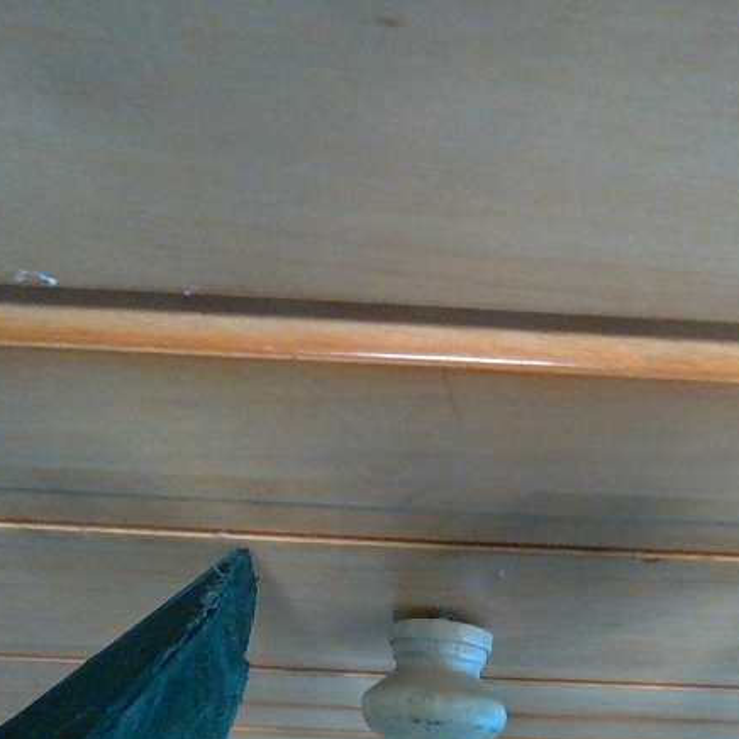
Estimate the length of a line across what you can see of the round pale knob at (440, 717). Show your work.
Real size ≈ 2.2 cm
Edge pixels: (369, 689), (493, 738)
Size in pixels = sqrt((493 - 369)^2 + (738 - 689)^2) = 133 px
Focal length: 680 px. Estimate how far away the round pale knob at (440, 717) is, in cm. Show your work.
Depth = focal length * real size / size in pixels = 680 * 2.2 / 133 = 11.2 cm
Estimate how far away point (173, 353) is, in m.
0.066
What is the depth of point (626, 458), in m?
0.077
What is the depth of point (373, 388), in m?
0.068
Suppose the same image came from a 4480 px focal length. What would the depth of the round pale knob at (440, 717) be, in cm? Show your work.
Depth = focal length * real size / size in pixels = 4480 * 2.2 / 133 = 74.1 cm
